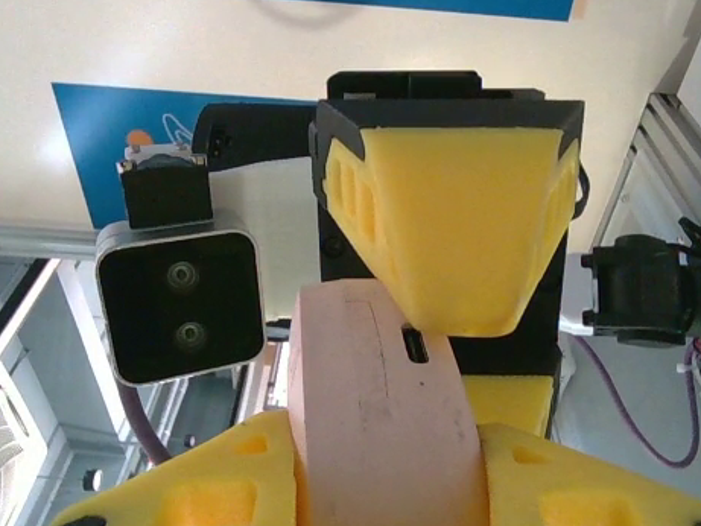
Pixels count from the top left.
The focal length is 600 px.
Estimate the camera's range to the spot at 458,391. Use centimeters. Just the number.
8.2

Quick one: how much further out is the spot at 2,409 than the spot at 653,391, in centimeters? Just the number.
259.1

Compare the depth of the spot at 78,87 and the spot at 531,382; which is closer to the camera?
spot at 531,382

Estimate the camera's range to the spot at 487,26. Use centimeters. Just the number.
65.6

Depth of the spot at 482,453 from the viewer, in centimeters? Just the number.
7.8

